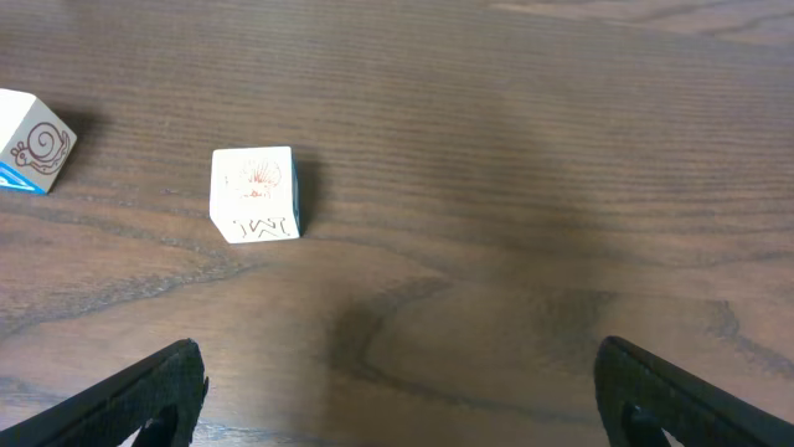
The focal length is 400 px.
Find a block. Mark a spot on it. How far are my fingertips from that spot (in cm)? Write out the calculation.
Where the fingertips would meet: at (392, 369), depth ≈ 9.5 cm
Block: at (37, 138), depth ≈ 16.0 cm
Forward = object depth - fingertip depth = 16.0 - 9.5 = 6.5 cm
Right of the fingertips ≈ -14.2 cm
Down from the fingertips ≈ -6.8 cm
Straight-line distance = sqrt(forward^2 + right^2 + down^2) = sqrt(6.5^2 + (-14.2)^2 + (-6.8)^2) = 17.0 cm
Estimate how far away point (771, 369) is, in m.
0.174
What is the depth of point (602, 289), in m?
0.181
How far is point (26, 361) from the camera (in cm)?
14.6
